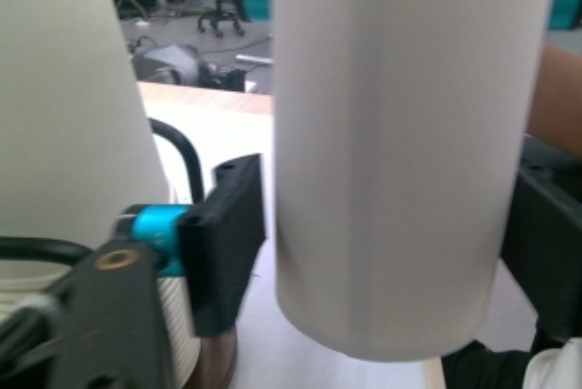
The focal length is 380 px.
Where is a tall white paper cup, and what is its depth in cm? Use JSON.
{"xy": [400, 143], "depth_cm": 7.7}
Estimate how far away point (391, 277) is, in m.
0.09
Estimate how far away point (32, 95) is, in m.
0.10
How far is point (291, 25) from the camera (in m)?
0.08
